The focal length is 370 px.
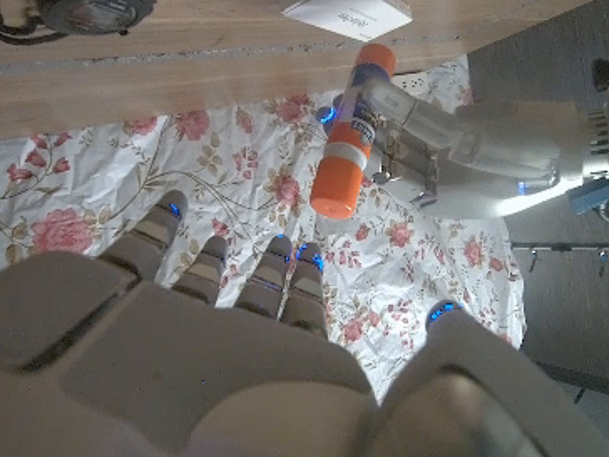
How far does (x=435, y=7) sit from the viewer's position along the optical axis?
45.4 cm

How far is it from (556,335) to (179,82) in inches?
94.22

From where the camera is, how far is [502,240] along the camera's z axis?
114.6 cm

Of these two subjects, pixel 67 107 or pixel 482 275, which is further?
pixel 482 275

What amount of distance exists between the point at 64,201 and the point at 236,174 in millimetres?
272

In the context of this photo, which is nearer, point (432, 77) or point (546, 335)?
point (432, 77)

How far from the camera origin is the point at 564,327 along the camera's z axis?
209.6 centimetres

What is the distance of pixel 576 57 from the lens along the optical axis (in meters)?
1.573

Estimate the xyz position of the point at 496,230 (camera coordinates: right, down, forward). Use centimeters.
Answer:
(56.7, 0.3, 113.3)

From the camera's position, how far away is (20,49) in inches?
10.54

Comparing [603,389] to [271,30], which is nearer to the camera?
[271,30]

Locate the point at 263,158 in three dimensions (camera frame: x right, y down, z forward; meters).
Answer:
(-0.079, -0.124, 0.705)

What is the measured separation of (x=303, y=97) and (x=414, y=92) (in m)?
0.309

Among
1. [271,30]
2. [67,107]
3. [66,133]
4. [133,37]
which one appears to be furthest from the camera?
[66,133]

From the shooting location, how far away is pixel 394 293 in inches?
34.47

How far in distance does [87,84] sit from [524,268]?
2.339 m

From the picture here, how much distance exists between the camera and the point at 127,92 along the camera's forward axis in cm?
43.6

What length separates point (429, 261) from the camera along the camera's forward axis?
3.135 feet

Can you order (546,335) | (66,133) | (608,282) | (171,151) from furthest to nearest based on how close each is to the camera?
(546,335) → (608,282) → (171,151) → (66,133)

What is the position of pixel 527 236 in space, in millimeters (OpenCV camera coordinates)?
(1229, 40, 2113)

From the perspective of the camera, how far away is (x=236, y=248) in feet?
2.198

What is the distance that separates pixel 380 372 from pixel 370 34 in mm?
670

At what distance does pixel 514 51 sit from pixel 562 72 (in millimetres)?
221
